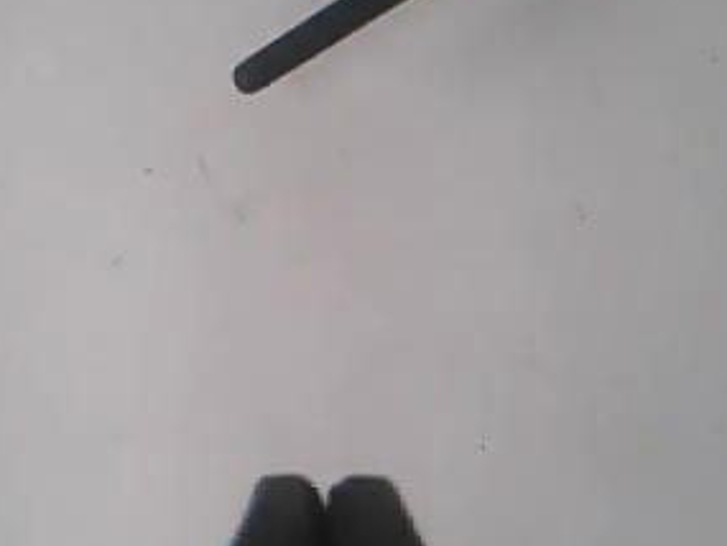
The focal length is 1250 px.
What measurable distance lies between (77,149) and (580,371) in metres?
0.147

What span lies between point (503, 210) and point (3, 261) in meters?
0.137

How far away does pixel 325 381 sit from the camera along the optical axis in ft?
1.113

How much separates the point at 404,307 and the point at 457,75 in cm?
6.3

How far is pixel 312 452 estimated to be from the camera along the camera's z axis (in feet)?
1.119

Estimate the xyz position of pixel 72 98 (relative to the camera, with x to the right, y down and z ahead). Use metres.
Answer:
(-0.079, -0.047, 0.335)

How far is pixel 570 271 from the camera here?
0.333m

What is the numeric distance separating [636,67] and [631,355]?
75 millimetres

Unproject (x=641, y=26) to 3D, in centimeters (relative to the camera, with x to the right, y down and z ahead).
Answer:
(7.1, -6.3, 32.4)

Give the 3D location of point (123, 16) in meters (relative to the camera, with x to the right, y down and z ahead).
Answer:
(-0.064, -0.069, 0.332)

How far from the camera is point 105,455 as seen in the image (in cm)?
34.5

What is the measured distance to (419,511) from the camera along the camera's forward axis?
0.343m

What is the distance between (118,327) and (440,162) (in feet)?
0.323

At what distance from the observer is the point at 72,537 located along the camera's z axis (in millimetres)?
347

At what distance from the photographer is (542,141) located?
0.329 m

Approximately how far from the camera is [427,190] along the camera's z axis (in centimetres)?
33.2

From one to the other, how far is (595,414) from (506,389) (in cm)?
2.4

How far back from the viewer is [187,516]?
34.5 centimetres
